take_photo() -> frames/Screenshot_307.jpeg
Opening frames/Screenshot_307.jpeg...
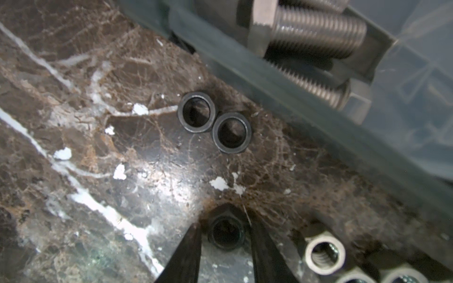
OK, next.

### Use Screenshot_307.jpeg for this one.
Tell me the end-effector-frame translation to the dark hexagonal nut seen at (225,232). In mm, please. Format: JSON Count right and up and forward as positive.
{"right_mm": 1, "up_mm": -3, "forward_mm": 1}

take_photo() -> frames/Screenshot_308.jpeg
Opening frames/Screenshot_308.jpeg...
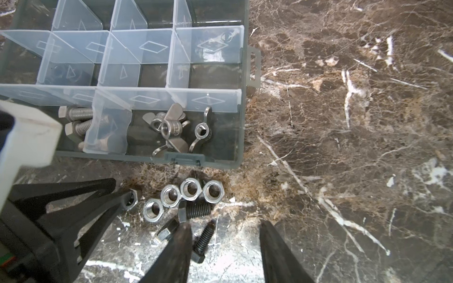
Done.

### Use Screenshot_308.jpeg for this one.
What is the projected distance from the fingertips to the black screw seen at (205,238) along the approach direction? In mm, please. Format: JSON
{"value_mm": 47}

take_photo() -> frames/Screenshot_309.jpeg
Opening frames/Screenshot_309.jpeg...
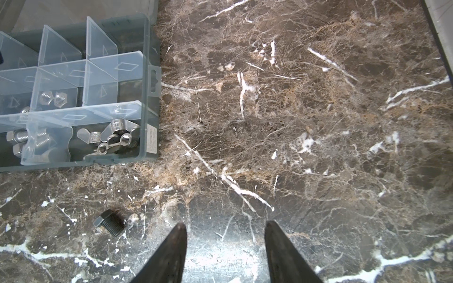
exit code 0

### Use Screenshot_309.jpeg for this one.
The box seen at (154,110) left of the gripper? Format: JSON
{"value": true}

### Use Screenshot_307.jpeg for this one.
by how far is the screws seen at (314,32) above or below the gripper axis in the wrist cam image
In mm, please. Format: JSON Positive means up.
{"up_mm": 96}

